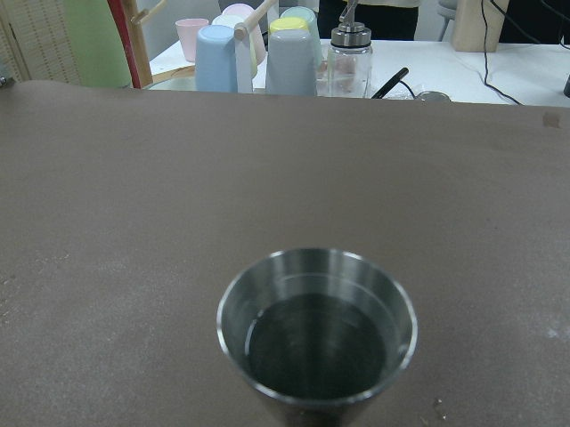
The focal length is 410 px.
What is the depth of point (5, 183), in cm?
36.5
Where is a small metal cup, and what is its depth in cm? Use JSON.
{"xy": [305, 316], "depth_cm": 12.0}
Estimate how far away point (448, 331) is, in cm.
23.2
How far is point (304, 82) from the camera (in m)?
0.55
